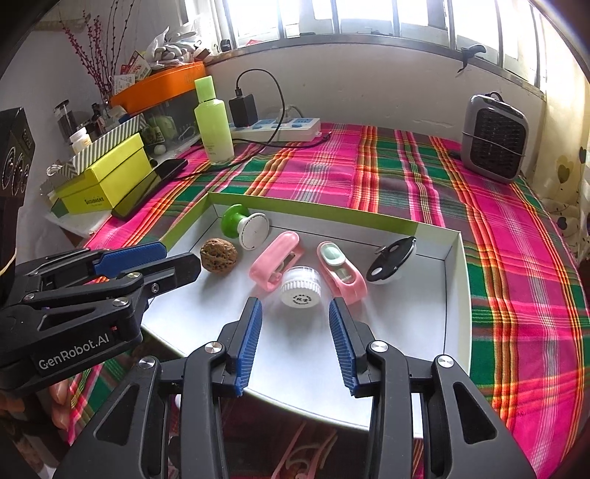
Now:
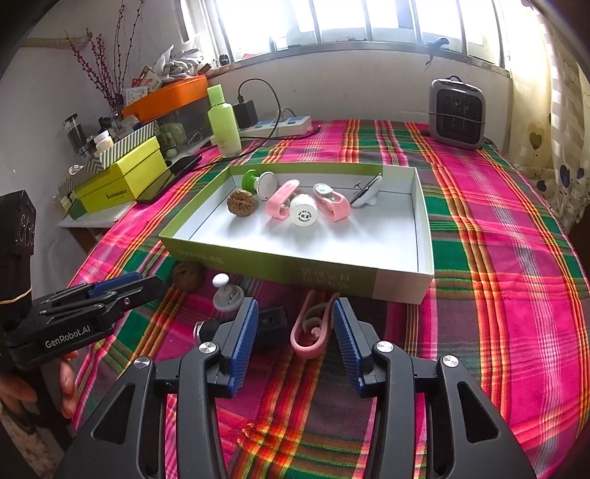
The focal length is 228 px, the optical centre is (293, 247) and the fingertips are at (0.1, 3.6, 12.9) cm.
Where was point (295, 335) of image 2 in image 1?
[276, 476]
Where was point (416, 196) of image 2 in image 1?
[453, 273]
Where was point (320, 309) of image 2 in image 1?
[309, 450]
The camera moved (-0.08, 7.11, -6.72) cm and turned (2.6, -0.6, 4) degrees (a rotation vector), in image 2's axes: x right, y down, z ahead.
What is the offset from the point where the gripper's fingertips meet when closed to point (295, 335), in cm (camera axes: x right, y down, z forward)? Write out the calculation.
In image 1: (276, 476)
Lens distortion: too large to triangulate
Depth by eye ≈ 13.4 cm
Right of the camera ≈ 0.2 cm
Down from the camera ≈ 5.5 cm
From the fingertips = (right, down, depth) − fingertips = (0.2, 5.5, 13.4) − (0.1, 3.6, 12.9) = (0.1, 1.9, 0.5) cm
Between the fingers? no
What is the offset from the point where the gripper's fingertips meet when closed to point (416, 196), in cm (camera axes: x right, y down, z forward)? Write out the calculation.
In image 1: (453, 273)
Lens distortion: too large to triangulate
Depth by eye ≈ 20.4 cm
Right of the camera ≈ 12.6 cm
Down from the camera ≈ -5.3 cm
From the fingertips = (right, down, depth) − fingertips = (12.6, -5.3, 20.4) − (0.1, 3.6, 12.9) = (12.5, -8.9, 7.5) cm
Between the fingers? no
